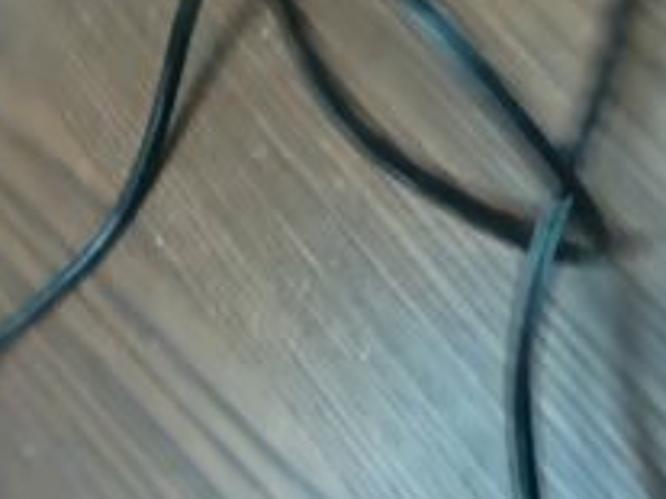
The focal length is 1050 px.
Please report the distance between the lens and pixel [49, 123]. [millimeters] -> 304
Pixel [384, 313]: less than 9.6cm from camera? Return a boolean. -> False
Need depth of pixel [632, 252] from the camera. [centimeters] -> 20.2
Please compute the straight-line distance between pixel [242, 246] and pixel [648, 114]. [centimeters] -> 11.0
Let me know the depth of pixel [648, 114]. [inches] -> 7.7
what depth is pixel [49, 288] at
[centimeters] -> 31.0
